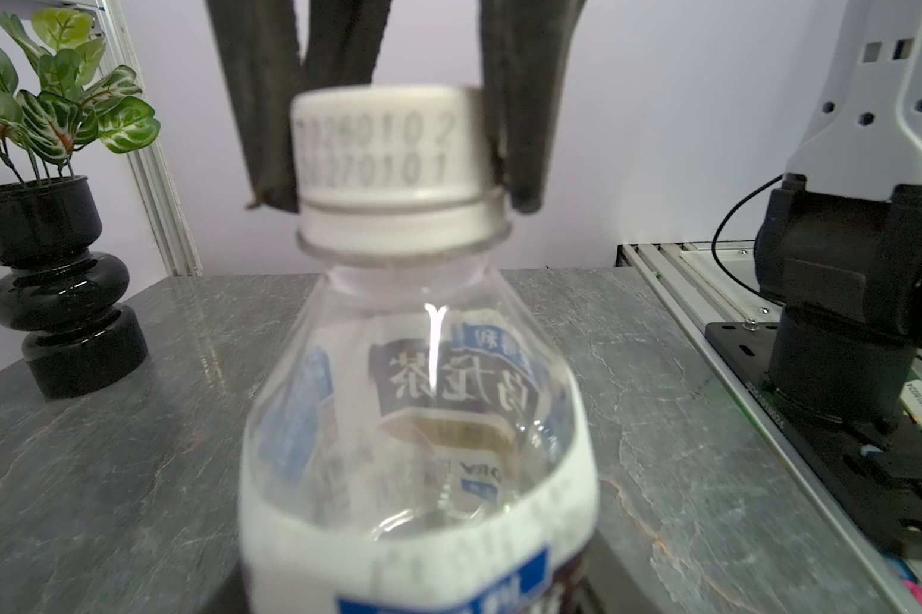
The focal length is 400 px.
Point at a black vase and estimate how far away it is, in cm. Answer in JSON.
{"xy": [31, 229], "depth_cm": 32.5}
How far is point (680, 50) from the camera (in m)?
0.49
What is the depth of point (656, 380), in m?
0.32
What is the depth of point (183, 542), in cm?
23.2
